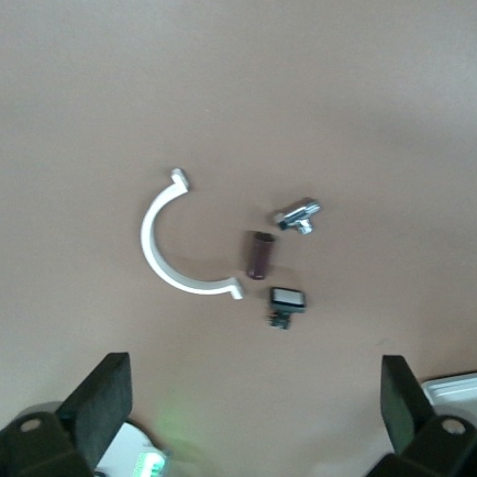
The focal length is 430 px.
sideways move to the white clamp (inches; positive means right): -6.1
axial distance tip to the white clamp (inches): 16.5
